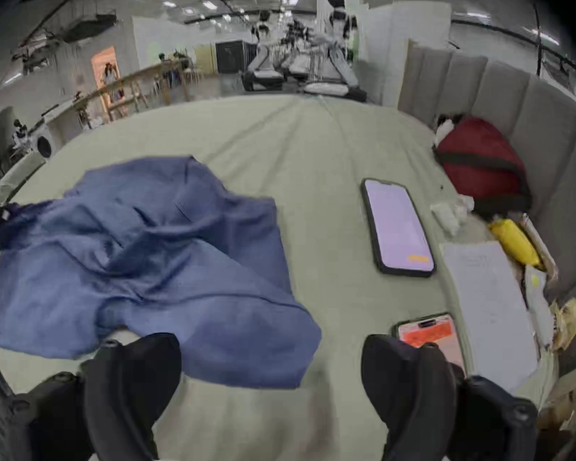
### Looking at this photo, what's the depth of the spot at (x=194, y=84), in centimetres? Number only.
478.1

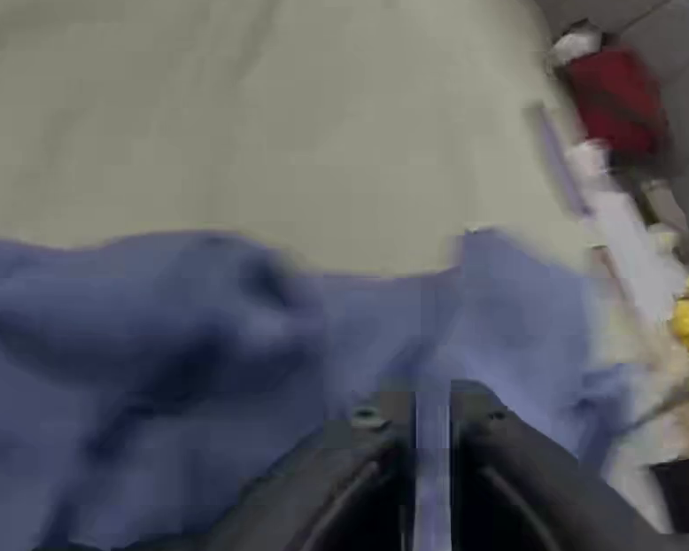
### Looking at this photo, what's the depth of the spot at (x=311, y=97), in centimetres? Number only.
26.1

